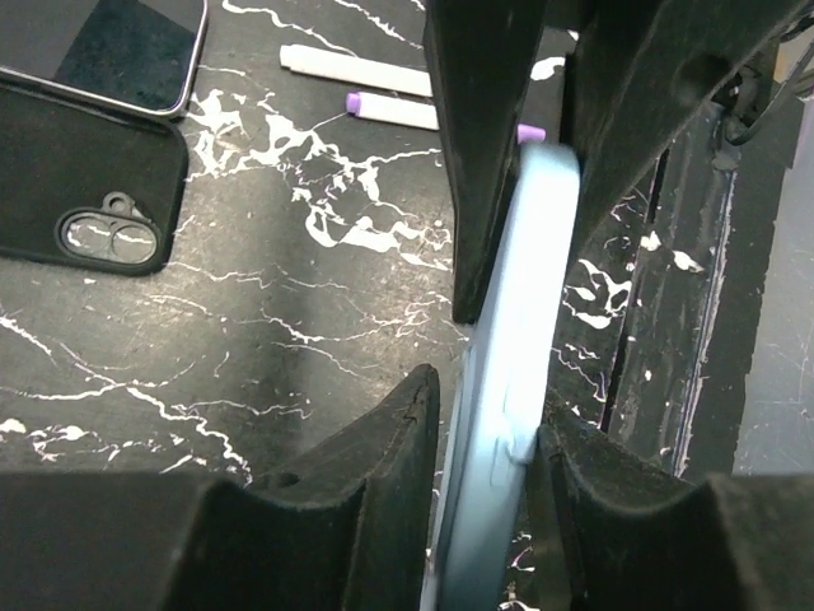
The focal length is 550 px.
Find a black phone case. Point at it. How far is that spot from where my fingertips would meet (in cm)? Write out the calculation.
Where the fingertips would meet: at (476, 376), depth ≈ 14.9 cm
Black phone case: at (51, 155), depth ≈ 24.3 cm
Ahead = object depth − fingertip depth = 24.3 − 14.9 = 9.4 cm
Right of the fingertips ≈ -19.2 cm
Down from the fingertips ≈ -8.7 cm
Straight-line distance = √(ahead² + right² + down²) = √(9.4² + (-19.2)² + (-8.7)²) = 23.1 cm
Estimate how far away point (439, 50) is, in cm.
8.7
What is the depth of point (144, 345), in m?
0.258
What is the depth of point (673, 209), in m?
0.401
